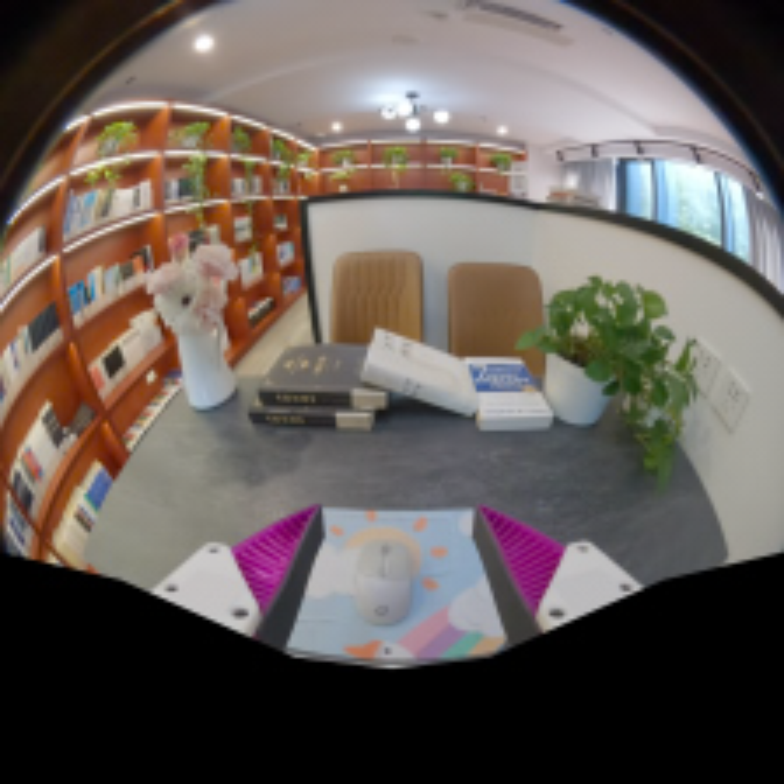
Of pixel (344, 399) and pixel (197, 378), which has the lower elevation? pixel (344, 399)
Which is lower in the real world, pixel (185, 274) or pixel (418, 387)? pixel (418, 387)
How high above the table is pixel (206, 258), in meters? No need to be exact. 0.32 m
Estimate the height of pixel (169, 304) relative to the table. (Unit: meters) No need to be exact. 0.25 m
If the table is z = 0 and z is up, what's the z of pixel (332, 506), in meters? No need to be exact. 0.00 m
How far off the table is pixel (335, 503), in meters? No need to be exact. 0.00 m
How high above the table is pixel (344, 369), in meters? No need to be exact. 0.07 m
